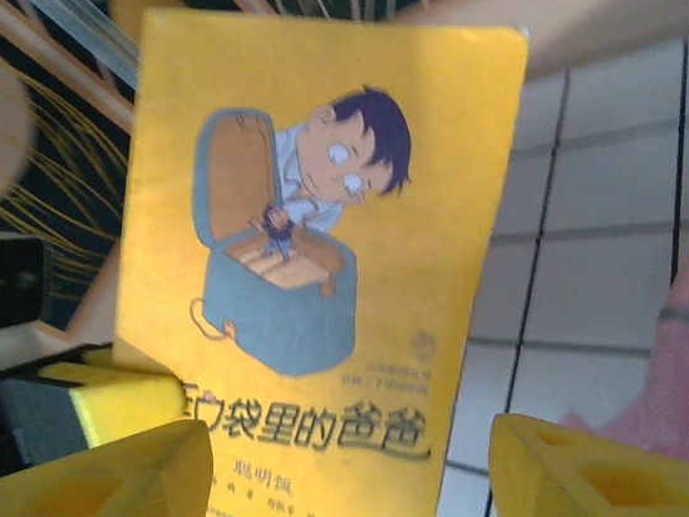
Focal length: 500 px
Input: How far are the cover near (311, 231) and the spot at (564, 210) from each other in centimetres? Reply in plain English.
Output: In the real scene, the cover near (311, 231) and the spot at (564, 210) are separated by 32.4 cm, point to point.
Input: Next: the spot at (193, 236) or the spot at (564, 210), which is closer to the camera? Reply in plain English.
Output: The spot at (193, 236) and the spot at (564, 210) differ in depth, and the closer of them is the spot at (193, 236).
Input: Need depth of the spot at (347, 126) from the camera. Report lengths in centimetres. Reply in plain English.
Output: As far as I can tell, the spot at (347, 126) is 16.9 cm from the camera.
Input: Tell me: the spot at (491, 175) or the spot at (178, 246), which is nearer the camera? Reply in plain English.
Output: Of the spot at (491, 175) and the spot at (178, 246), the camera is closer to the spot at (491, 175).
